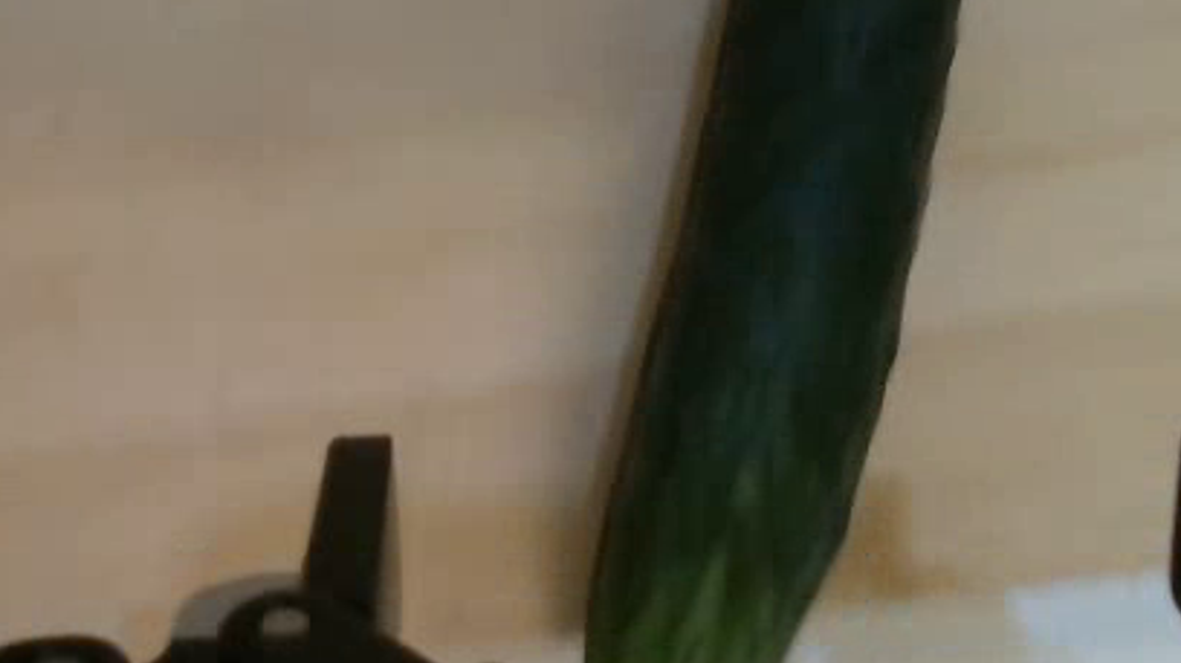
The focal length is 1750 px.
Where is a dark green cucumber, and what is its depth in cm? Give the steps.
Pixel: (774, 340)
Opposite edges: (709, 87), (932, 138)
Size in the image = √((932 - 709)² + (138 - 87)²) = 229 px
Physical size ≈ 3.7 cm
Depth = focal length · physical size / size in the image = 1750 · 3.7 / 229 = 28.3 cm
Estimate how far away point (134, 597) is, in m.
0.30
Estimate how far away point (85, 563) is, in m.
0.31
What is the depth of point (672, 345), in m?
0.29
